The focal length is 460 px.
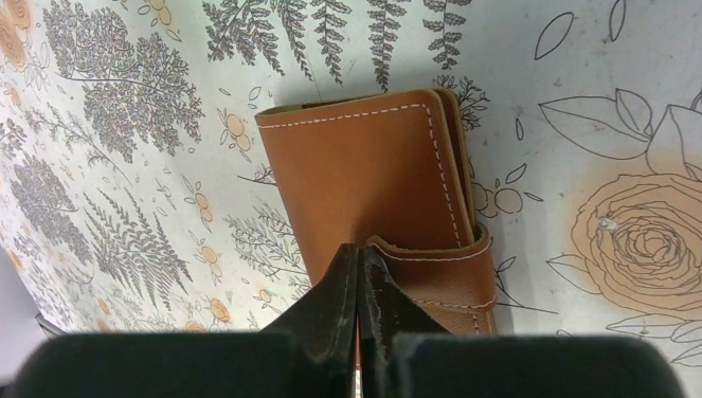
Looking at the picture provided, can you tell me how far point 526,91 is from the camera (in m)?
0.113

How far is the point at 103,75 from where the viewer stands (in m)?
0.240

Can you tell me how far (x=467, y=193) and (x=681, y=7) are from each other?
62 mm

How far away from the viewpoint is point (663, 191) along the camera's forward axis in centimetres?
10.4

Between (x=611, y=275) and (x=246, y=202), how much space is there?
0.150 metres

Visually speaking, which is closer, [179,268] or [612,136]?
[612,136]

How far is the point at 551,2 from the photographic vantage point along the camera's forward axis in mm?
101

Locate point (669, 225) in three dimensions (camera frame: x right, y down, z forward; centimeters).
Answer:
(7.6, 0.6, 10.6)

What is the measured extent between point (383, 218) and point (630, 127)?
6.9 cm

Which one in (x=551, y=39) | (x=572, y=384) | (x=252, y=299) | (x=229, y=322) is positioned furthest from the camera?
(x=229, y=322)

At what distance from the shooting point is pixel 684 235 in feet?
0.345

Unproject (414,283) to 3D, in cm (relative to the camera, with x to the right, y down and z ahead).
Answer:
(1.9, 2.5, 13.7)

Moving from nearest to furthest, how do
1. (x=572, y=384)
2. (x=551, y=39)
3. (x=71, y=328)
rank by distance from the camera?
(x=572, y=384) < (x=551, y=39) < (x=71, y=328)

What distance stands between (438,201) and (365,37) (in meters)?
0.053

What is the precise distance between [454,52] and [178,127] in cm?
14.6

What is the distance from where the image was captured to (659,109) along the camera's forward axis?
97 mm

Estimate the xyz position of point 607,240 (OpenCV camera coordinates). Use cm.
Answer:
(6.7, 1.1, 11.7)

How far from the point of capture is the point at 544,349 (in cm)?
3.3

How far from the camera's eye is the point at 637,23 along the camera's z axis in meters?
0.093

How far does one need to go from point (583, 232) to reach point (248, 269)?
0.167 metres

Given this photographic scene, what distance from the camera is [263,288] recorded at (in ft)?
0.776

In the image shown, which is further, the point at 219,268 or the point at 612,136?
the point at 219,268

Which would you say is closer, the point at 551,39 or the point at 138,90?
the point at 551,39
